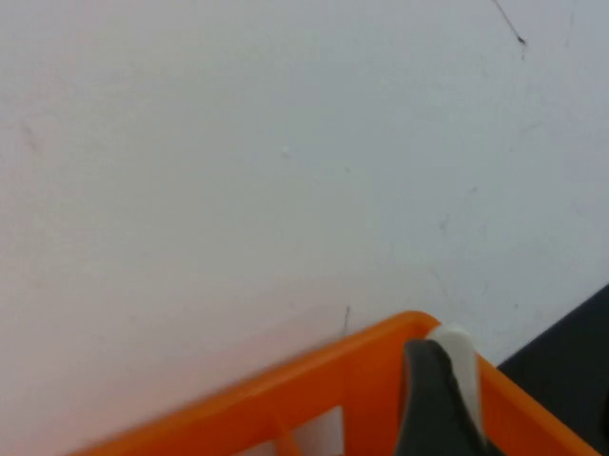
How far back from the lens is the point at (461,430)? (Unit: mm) approx. 77 mm
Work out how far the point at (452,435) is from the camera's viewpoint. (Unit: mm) approx. 76 mm
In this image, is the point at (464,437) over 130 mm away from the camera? no
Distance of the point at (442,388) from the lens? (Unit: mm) approx. 88 mm
